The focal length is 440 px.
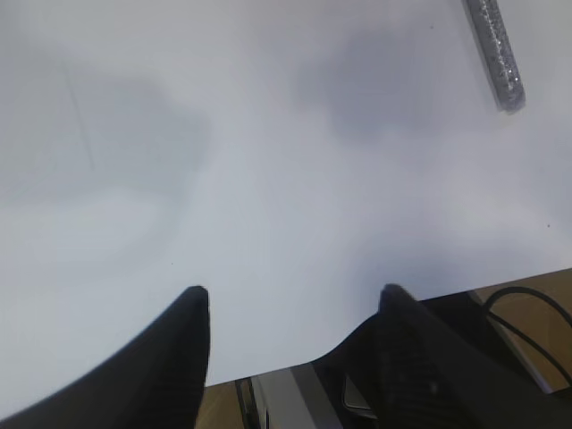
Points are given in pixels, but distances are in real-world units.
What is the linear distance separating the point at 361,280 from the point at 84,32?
0.675 feet

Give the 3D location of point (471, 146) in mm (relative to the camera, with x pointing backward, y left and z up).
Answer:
(-271, -114, 33)

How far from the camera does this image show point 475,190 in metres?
0.28

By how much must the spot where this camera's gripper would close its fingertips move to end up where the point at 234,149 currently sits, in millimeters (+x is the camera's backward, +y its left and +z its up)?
(-124, 31, 59)

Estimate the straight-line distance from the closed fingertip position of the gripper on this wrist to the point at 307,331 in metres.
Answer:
0.16

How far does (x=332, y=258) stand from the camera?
0.27 m

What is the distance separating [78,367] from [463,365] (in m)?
0.23

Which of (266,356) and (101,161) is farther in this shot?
(266,356)

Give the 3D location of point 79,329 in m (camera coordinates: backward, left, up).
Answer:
(-0.246, 0.114, -0.072)

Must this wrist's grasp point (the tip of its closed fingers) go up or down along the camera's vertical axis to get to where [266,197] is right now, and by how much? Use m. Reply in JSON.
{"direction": "up", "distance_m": 0.033}

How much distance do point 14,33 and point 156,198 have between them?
0.10m

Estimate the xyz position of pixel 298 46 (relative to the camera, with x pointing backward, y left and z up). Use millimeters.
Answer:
(-242, -7, 83)

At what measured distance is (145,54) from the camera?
0.23 m

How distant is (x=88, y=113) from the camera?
0.23m

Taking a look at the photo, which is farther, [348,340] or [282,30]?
[348,340]

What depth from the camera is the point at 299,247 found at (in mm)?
262

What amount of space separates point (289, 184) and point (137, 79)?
0.323ft

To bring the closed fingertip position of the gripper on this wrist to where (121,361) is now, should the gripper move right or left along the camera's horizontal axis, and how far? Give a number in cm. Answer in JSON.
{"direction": "left", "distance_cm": 3.2}

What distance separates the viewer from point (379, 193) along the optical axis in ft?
0.87

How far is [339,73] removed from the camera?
0.25m

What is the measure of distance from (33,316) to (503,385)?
9.54 inches

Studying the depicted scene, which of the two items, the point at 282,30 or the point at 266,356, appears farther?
the point at 266,356

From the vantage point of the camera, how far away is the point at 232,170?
24.7cm

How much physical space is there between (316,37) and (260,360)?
193 millimetres

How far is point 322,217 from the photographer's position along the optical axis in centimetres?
26.2
